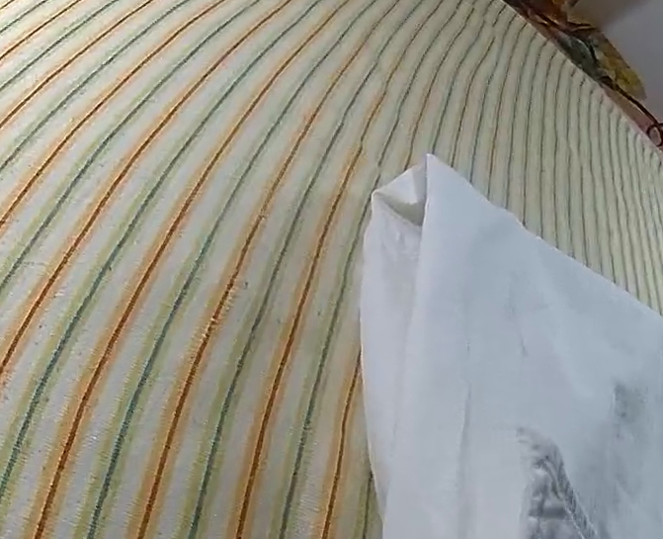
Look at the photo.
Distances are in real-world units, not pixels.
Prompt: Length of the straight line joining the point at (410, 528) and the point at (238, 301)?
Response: Approx. 6.8 centimeters

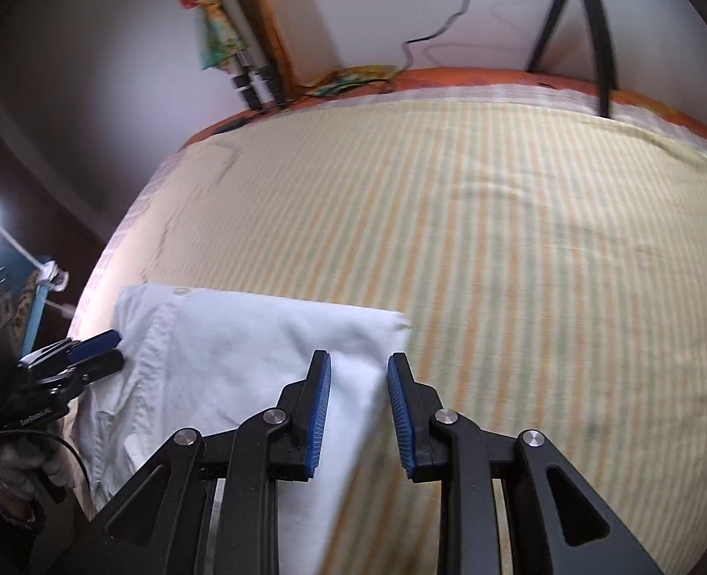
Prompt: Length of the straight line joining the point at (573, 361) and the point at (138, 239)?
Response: Approx. 45.4 centimeters

